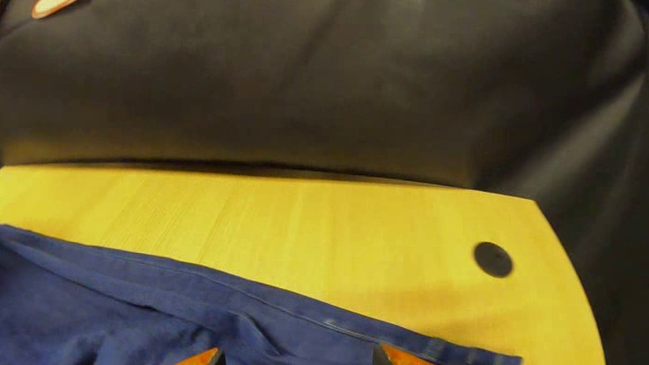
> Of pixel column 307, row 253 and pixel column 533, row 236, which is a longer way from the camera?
pixel column 533, row 236
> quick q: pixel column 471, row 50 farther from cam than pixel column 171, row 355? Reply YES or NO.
YES
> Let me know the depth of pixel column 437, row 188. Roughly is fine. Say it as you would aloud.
forty-one centimetres
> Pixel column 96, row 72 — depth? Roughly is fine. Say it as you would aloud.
twenty-nine centimetres
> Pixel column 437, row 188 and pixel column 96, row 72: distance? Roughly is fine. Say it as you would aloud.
fifty-one centimetres
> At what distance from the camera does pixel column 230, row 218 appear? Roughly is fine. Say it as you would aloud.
thirty-three centimetres
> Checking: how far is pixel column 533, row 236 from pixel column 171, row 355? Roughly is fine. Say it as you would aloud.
forty-five centimetres
